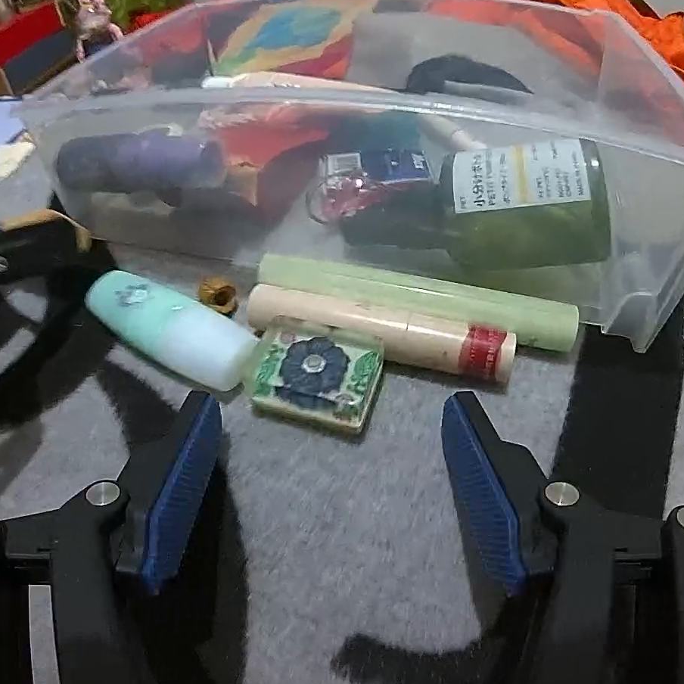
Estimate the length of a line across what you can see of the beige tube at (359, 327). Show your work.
Physical size ≈ 8.3 cm
Edges: (247, 305), (514, 359)
Apparent size = √((514 - 247)² + (359 - 305)²) = 272 px
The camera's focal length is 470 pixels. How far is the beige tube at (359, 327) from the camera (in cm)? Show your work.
Depth = focal length · physical size / apparent size = 470 · 8.3 / 272 = 14.3 cm
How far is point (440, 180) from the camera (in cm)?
12.0
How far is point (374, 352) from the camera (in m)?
0.13
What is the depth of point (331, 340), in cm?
13.4
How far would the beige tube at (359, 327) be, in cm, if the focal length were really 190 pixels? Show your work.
Depth = focal length · physical size / apparent size = 190 · 8.3 / 272 = 5.8 cm
